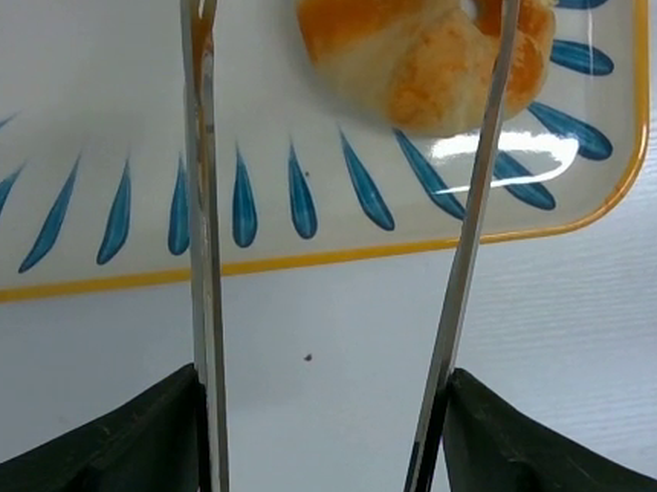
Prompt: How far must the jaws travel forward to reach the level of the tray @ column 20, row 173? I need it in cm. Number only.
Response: 14.1

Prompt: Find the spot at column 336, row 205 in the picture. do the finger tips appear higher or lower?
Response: lower

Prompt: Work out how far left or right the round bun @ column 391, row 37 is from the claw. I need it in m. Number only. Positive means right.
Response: +0.023

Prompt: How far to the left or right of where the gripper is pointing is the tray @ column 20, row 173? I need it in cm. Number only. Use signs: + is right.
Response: -14.4

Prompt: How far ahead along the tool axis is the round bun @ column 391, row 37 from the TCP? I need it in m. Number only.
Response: 0.139

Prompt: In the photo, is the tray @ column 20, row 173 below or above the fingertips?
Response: above

